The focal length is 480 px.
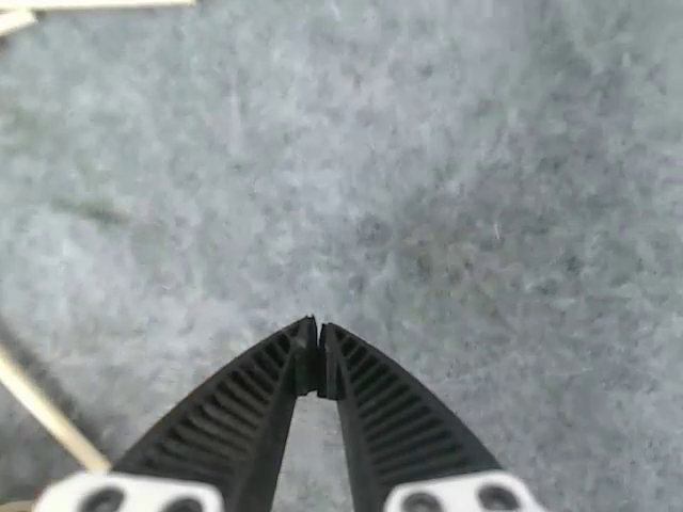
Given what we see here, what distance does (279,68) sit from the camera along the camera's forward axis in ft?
0.51

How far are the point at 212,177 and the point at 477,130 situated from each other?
0.284ft

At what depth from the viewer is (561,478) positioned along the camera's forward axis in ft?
0.52

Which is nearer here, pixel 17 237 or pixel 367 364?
pixel 367 364

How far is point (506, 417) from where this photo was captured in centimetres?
15.6

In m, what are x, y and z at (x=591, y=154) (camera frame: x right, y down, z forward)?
(0.076, -0.033, 0.154)

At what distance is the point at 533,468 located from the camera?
15.7 cm

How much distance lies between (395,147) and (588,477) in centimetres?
12.4

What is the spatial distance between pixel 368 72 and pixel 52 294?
0.13 meters

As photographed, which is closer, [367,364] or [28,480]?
[367,364]

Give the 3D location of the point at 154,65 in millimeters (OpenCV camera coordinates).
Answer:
(-64, -62, 156)

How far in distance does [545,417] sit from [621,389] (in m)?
0.03

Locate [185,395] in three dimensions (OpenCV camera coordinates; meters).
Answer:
(-0.055, 0.045, 0.158)

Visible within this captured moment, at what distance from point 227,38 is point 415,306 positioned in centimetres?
10.5

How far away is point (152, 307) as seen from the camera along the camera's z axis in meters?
0.16

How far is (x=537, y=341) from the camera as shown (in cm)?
15.5

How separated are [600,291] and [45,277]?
180 millimetres

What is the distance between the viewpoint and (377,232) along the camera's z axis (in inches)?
6.13

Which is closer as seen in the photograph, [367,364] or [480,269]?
[367,364]

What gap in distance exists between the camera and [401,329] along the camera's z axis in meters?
0.16

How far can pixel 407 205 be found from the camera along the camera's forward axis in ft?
0.51
